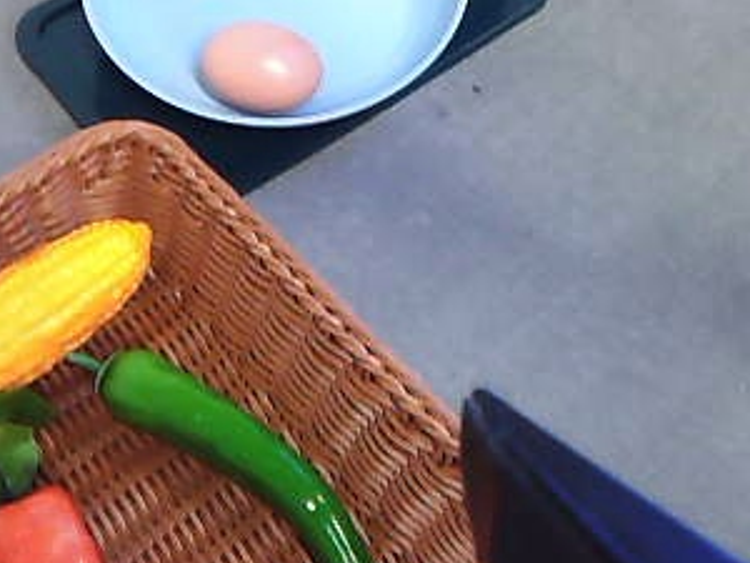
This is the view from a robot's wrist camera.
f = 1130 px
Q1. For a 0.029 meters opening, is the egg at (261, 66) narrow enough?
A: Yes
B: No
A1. B

